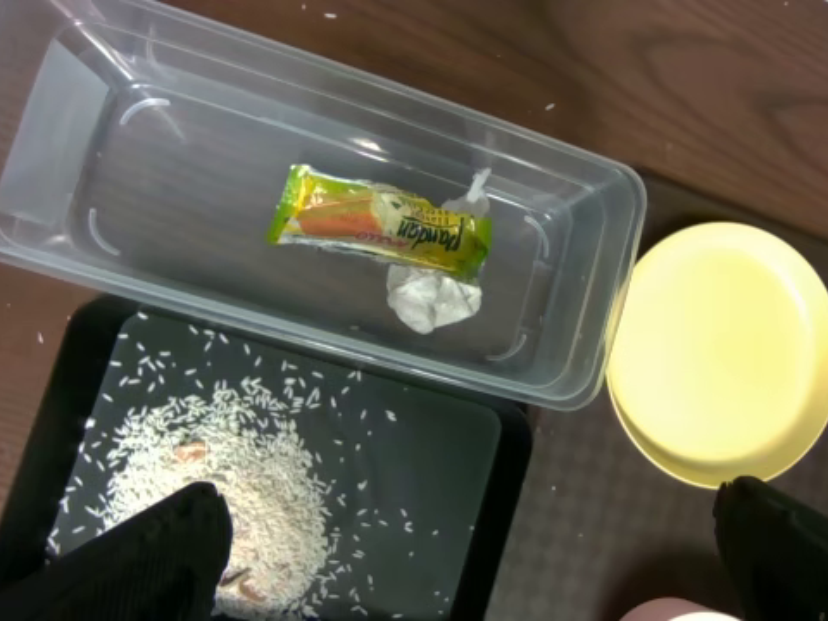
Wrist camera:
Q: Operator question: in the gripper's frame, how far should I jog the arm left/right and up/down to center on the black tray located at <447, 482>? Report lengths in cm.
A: Left by 1.3 centimetres, down by 19.5 centimetres.
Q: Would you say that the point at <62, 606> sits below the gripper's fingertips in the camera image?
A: Yes.
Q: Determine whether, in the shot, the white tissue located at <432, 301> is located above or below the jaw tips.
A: Above.
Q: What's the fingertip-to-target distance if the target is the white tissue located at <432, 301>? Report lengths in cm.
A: About 25.2 centimetres.
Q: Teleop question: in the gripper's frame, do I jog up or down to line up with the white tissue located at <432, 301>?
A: Down.
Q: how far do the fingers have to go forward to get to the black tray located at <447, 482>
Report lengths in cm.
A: About 21.6 centimetres.
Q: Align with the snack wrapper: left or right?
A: Left.
